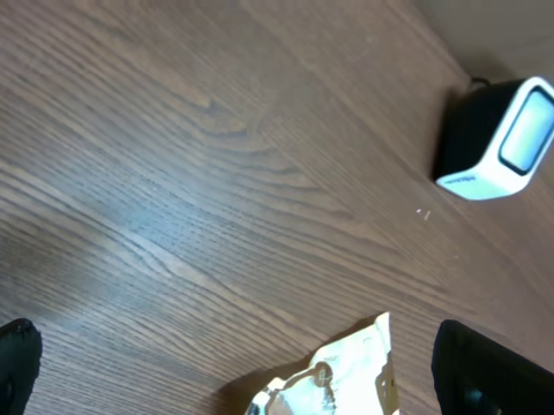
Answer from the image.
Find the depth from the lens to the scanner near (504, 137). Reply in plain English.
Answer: The camera is 382 millimeters from the scanner near (504, 137).
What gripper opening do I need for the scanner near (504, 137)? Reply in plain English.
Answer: That'd be about 109 millimeters.
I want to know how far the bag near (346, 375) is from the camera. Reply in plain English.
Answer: Approximately 350 millimeters.
